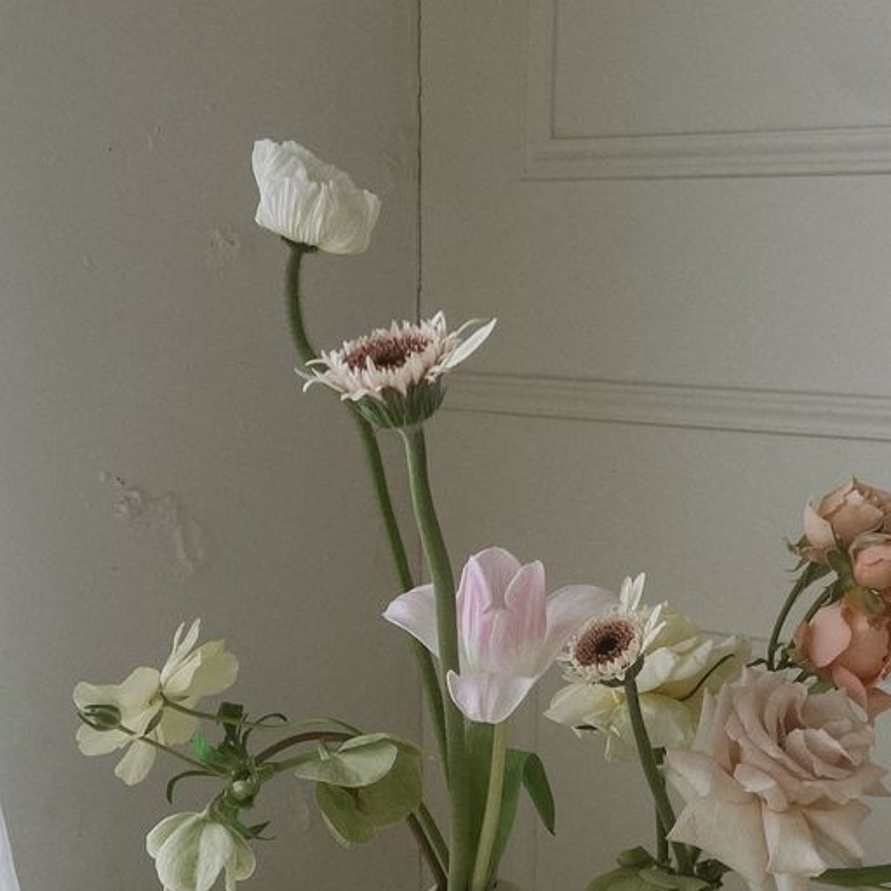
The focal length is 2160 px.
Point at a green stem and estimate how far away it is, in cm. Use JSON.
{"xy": [373, 475], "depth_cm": 101.0}
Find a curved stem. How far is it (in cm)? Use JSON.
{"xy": [446, 656], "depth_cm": 99.9}
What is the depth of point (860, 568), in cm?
101.0
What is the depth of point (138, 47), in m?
1.368
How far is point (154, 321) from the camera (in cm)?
142.2
